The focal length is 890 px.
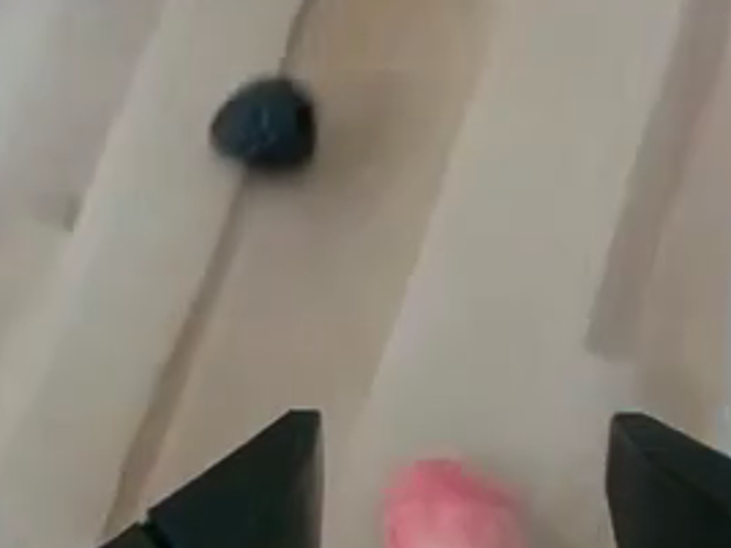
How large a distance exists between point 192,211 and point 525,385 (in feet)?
0.348

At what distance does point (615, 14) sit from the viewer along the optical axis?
0.258 metres

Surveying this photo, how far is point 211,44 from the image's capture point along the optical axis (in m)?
0.271

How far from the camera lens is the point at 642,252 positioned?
237 mm

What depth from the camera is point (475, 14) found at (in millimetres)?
263

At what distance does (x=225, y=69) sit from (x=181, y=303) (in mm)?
73

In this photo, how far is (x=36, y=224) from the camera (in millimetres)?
261

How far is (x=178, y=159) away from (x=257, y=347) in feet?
0.204

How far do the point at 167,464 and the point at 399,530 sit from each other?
7.2 cm

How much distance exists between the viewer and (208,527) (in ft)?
0.241

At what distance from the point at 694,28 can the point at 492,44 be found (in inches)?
2.28

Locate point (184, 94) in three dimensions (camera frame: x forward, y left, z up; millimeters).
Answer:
(267, 54, 54)

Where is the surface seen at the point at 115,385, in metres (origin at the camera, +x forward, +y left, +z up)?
(0.243, 0.068, -0.031)

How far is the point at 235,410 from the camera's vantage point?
236mm

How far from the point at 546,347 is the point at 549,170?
0.166 ft

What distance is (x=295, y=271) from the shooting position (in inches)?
9.72

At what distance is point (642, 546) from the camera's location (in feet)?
0.304

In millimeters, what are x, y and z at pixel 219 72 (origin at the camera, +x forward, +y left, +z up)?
(268, 44, 60)
